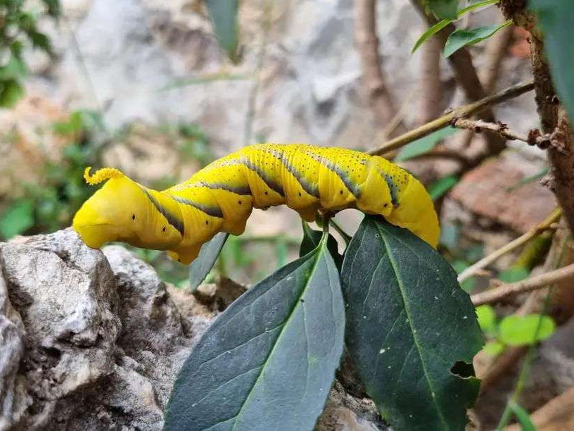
What is the true 3D distance from the caterpillar body segment located at [250, 191] to the thin twig located at [454, 116] (inches)? A rough figure will do.

Somewhere around 3 in.

